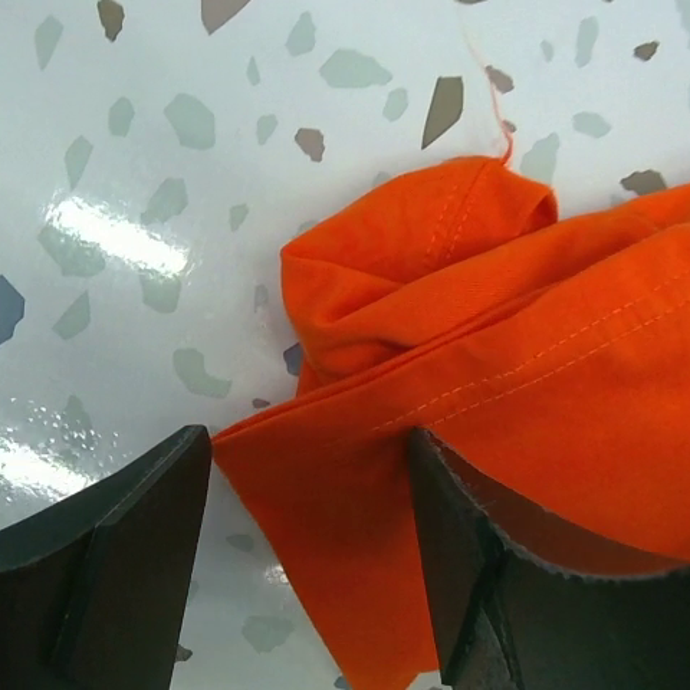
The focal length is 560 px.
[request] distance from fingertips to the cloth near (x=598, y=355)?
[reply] 80 millimeters
